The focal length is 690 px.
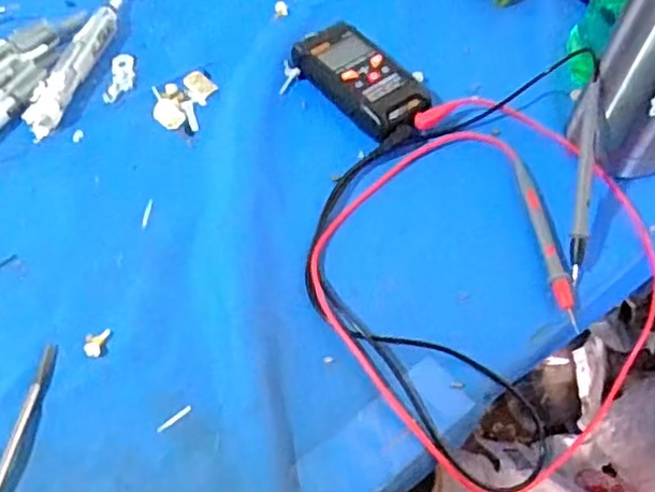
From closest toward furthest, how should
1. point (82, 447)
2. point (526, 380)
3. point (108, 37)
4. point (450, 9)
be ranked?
point (82, 447) → point (108, 37) → point (450, 9) → point (526, 380)

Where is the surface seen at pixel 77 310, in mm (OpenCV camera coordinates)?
(-160, 42, 445)

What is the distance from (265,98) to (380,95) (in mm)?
93

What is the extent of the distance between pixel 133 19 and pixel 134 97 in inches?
3.68

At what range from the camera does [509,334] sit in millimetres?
452

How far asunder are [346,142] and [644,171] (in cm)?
23.2

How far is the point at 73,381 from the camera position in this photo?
41.7 cm

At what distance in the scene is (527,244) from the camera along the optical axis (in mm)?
483

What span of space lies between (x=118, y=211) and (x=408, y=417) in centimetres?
24.5

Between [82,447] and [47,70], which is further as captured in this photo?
[47,70]

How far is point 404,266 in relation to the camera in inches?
18.93

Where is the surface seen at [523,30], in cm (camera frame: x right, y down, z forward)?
(17.2, -18.9, 60.3)

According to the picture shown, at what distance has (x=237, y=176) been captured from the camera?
507mm

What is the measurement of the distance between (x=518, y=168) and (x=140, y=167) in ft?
0.926

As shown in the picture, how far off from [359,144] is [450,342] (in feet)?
0.563

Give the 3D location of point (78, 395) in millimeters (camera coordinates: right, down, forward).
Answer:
(-148, 89, 413)

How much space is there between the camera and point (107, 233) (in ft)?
1.572

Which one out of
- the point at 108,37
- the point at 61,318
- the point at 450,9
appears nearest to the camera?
the point at 61,318

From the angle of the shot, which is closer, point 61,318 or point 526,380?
point 61,318

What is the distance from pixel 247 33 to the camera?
1.934 feet

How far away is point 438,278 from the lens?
0.478m

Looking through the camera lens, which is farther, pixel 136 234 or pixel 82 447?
pixel 136 234

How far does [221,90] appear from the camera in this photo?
1.821 ft
